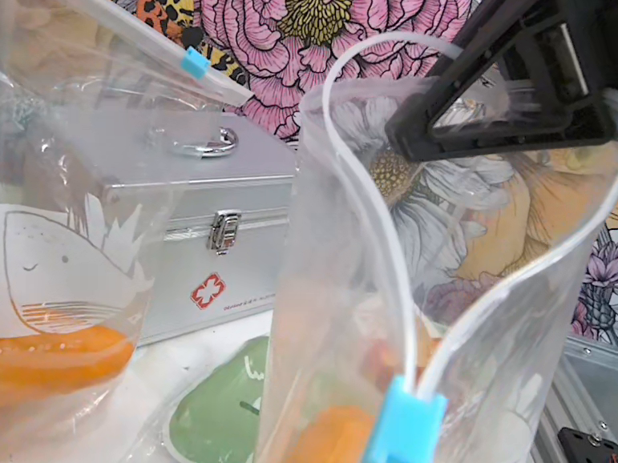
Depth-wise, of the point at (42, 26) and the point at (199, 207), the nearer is the point at (42, 26).
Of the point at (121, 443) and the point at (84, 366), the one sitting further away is the point at (121, 443).
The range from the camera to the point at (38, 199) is 30.4 cm.
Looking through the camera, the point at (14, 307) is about 30.8 cm away.
